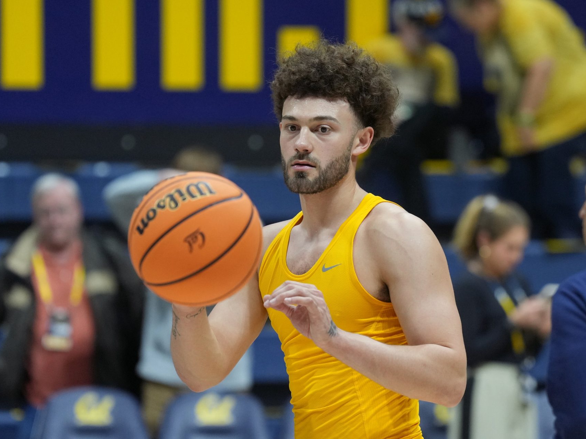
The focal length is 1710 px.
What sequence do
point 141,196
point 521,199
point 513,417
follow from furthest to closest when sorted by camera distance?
point 521,199 > point 141,196 > point 513,417

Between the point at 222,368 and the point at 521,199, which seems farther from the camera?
the point at 521,199

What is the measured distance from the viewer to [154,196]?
509 cm

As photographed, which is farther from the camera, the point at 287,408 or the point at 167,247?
the point at 287,408

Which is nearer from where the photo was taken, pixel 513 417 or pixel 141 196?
pixel 513 417

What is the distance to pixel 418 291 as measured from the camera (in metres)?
4.85

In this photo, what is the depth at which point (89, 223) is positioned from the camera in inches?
548

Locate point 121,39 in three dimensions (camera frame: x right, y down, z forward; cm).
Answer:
(-146, -153, 1452)

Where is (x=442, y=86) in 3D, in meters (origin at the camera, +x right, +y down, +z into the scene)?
(1.19, -1.06, 13.66)

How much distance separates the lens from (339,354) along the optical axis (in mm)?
4668

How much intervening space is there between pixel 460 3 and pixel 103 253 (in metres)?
3.35

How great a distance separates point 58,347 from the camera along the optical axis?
408 inches

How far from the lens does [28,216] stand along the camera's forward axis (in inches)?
537

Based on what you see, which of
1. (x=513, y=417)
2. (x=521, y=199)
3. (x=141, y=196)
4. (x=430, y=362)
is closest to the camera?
(x=430, y=362)

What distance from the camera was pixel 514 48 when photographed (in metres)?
12.3

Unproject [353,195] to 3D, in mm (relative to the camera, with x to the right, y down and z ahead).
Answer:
(193, -76, 5473)

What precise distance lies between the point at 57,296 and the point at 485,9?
3757 mm

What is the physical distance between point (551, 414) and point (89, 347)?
9.46ft

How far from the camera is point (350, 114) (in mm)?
5363

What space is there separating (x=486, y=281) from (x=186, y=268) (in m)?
4.54

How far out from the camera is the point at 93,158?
14.6m

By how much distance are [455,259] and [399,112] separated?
262 inches

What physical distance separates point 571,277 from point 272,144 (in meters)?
8.85
